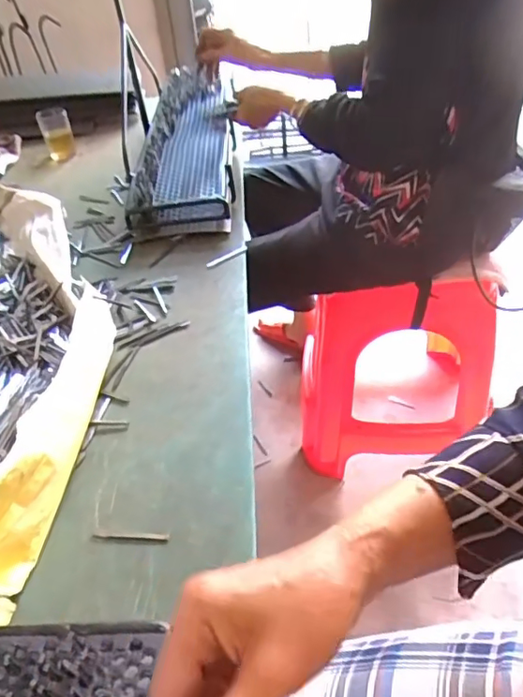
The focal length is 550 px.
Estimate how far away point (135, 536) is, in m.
0.452
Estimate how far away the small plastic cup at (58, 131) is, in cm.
112.0
